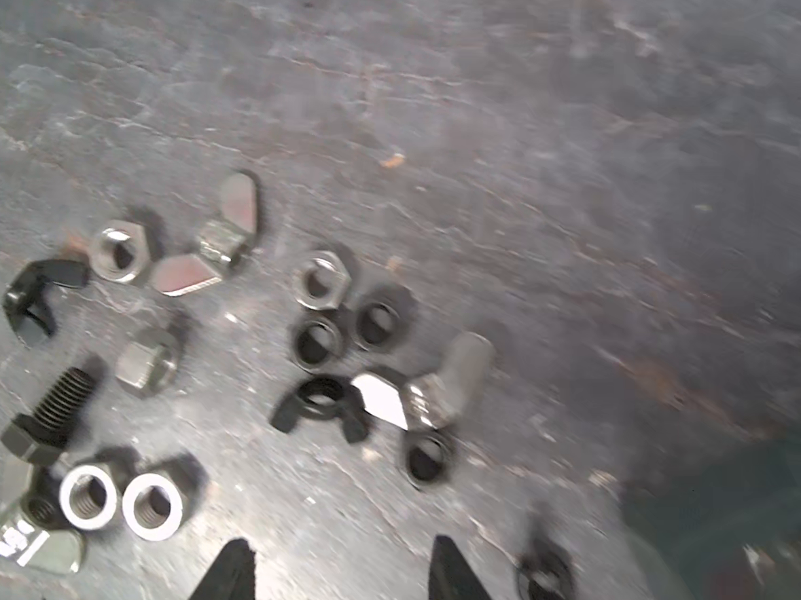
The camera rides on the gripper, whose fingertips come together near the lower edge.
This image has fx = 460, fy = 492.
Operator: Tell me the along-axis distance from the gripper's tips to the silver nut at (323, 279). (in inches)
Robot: 4.3
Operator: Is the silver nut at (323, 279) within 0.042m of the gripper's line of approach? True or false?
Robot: true
